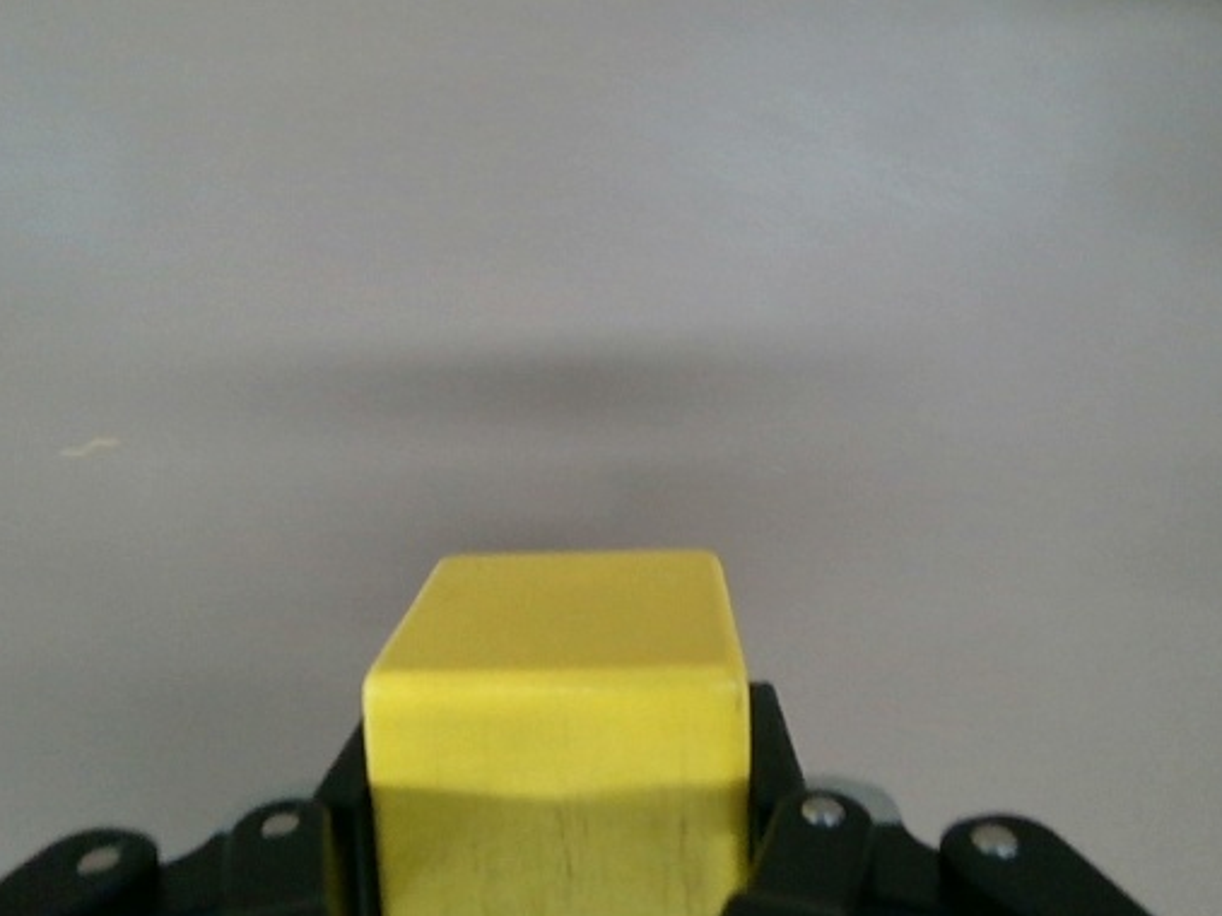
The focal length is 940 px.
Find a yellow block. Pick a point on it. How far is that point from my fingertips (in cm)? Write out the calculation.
Where the fingertips would meet: pixel (576, 726), depth ≈ 16.4 cm
Yellow block: pixel (560, 697), depth ≈ 13.1 cm
Forward = object depth − fingertip depth = 13.1 − 16.4 = -3.3 cm
Right of the fingertips ≈ 0.0 cm
Down from the fingertips ≈ -1.6 cm
Straight-line distance = √(forward² + right² + down²) = √((-3.3)² + 0.0² + (-1.6)²) = 3.7 cm
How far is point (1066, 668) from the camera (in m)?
0.41
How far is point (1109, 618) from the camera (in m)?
0.41
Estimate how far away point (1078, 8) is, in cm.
37.0
